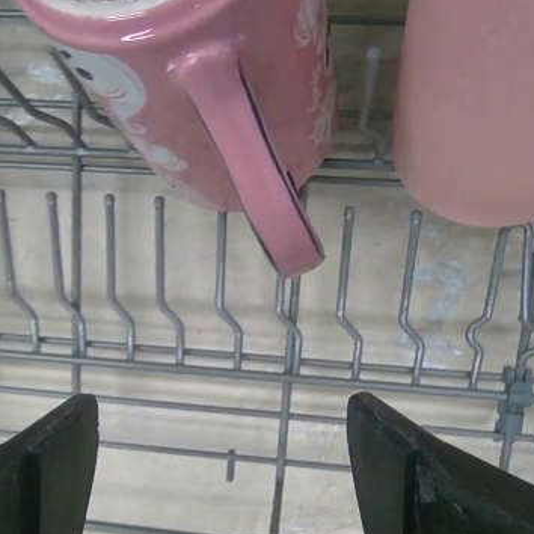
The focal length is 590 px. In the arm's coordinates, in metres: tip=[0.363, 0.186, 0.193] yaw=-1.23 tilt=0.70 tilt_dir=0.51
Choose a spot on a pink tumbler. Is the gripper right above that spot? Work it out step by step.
Pink tumbler: pixel (525, 95)
Where the gripper would land: (271, 307)
Gap right in the image ≈ 0.084 m
Gap up in the image ≈ 0.083 m
Image right, in the arm's axes = (cos(yaw), sin(yaw)) = (cos(-1.23), sin(-1.23)) = (0.334, -0.942)
Image up, in the arm's axes = (-sin(yaw), cos(yaw)) = (0.942, 0.334)
Move = gap right · image right + gap up · image up = 0.084 · (0.334, -0.942) + 0.083 · (0.942, 0.334) = (0.106, -0.051) m
New position = tip + move = (0.363, 0.186) + (0.106, -0.051) = (0.469, 0.135) m
Length of the move = √(0.106² + (-0.051)²) = 0.118 m
Lined up (within 0.02 m)? 0.118 ≥ 0.02, so no
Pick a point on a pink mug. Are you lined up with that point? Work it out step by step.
Pink mug: pixel (187, 64)
Where the gripper would land: (271, 307)
Gap right in the image ≈ -0.011 m
Gap up in the image ≈ 0.086 m
Image right, in the arm's axes = (cos(yaw), sin(yaw)) = (cos(-1.23), sin(-1.23)) = (0.334, -0.942)
Image up, in the arm's axes = (-sin(yaw), cos(yaw)) = (0.942, 0.334)
Move = gap right · image right + gap up · image up = -0.011 · (0.334, -0.942) + 0.086 · (0.942, 0.334) = (0.077, 0.039) m
New position = tip + move = (0.363, 0.186) + (0.077, 0.039) = (0.440, 0.225) m
Length of the move = √(0.077² + 0.039²) = 0.086 m
Lined up (within 0.02 m)? 0.086 ≥ 0.02, so no
